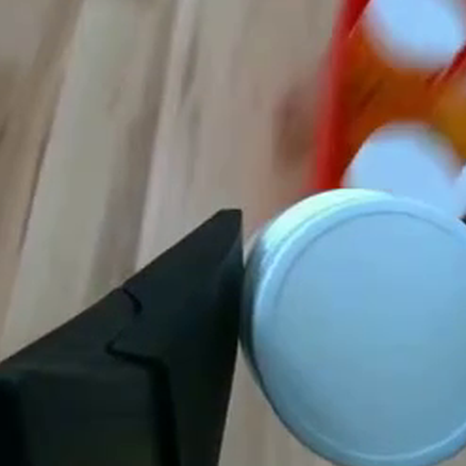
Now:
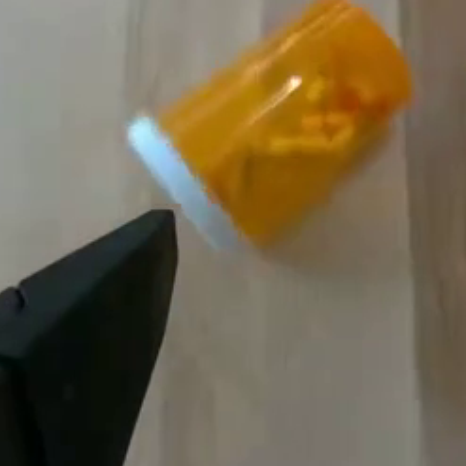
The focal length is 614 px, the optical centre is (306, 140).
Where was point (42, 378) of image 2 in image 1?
on the gripper
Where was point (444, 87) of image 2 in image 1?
out of view
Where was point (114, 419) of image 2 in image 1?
on the gripper
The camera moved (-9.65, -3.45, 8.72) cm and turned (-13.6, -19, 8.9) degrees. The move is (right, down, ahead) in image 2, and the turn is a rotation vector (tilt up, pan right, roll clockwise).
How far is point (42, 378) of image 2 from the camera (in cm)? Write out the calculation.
Same point in image 1: it moves with the camera, so can't triangulate
Depth by eye ≈ 6.1 cm
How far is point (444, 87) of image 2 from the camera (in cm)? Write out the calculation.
Same point in image 1: out of view, so can't triangulate
Depth by eye ≈ 18.7 cm
